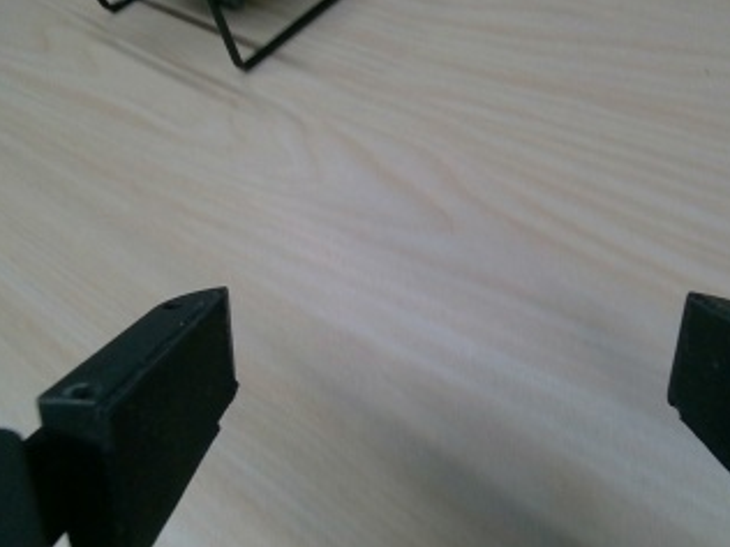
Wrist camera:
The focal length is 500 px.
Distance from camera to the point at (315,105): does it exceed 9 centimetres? Yes
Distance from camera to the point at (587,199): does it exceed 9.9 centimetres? Yes
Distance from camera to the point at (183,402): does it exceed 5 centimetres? Yes
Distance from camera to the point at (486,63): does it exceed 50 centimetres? No
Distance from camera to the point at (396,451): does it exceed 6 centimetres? Yes
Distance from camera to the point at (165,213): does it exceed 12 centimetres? Yes
